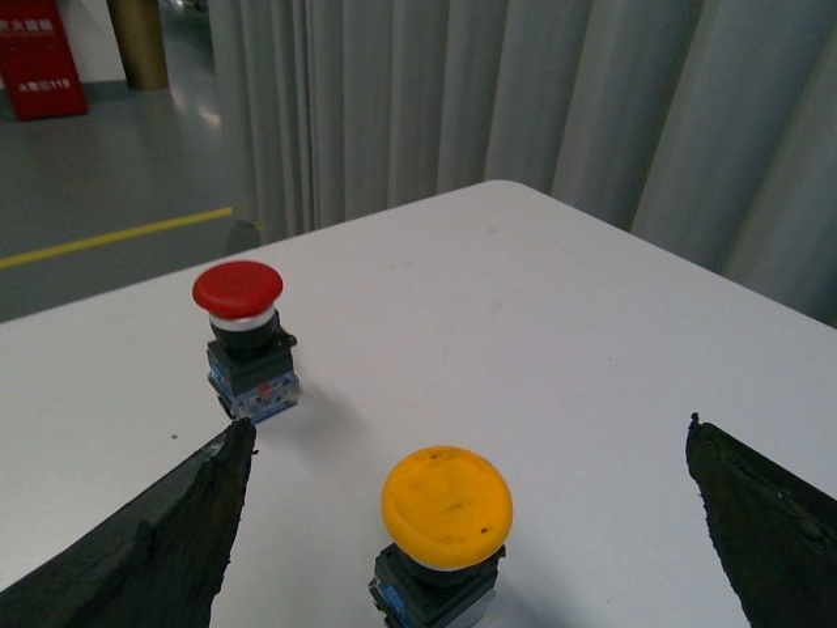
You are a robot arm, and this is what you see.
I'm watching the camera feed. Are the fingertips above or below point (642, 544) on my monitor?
above

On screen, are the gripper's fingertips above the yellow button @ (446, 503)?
yes

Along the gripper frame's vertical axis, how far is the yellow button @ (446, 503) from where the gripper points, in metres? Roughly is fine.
0.05 metres down

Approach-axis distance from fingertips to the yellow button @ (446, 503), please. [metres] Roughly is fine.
0.03 metres

